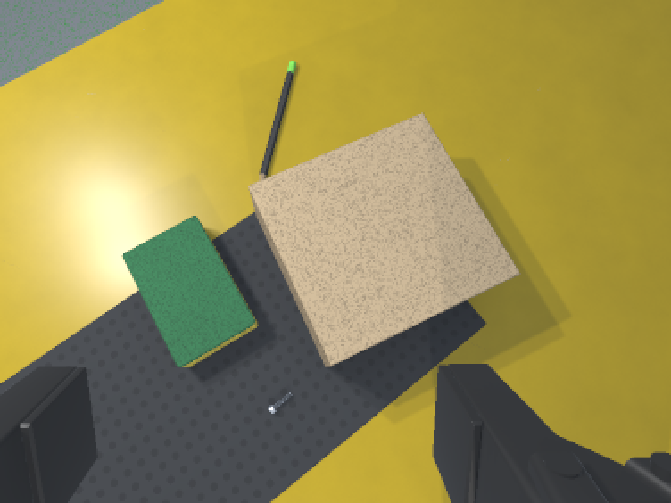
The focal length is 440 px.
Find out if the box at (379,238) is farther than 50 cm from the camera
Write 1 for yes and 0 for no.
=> 0
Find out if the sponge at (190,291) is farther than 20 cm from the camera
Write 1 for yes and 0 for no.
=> 1
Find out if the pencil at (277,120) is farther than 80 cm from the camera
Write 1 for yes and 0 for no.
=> 0
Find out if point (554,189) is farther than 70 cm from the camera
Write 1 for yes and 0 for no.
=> 0
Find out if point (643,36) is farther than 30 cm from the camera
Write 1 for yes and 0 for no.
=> 1
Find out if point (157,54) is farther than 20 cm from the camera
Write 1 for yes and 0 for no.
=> 1
